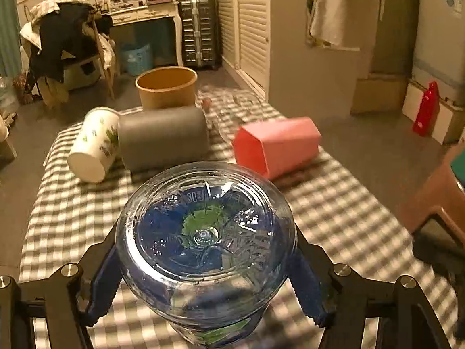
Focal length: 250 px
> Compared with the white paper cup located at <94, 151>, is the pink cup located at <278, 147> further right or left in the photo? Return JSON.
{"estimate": "right"}
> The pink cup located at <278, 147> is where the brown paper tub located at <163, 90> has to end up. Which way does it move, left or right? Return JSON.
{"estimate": "right"}
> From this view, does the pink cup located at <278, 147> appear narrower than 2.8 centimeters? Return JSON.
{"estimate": false}
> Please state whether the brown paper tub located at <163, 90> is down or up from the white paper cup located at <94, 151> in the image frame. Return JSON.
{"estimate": "up"}
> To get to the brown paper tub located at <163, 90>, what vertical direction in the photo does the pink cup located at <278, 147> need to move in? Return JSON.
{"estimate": "up"}
